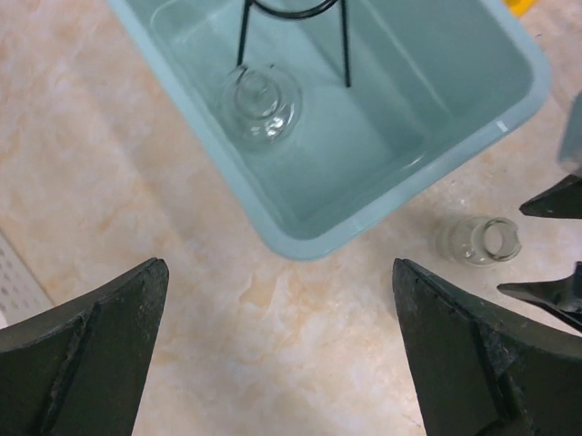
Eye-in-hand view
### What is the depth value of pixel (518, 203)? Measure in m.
0.390

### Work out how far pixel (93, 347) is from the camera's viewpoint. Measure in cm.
9.0

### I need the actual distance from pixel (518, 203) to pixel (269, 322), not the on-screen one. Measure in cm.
27.0

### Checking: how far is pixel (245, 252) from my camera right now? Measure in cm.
38.6

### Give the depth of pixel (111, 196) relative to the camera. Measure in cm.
39.1

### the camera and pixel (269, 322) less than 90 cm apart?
yes

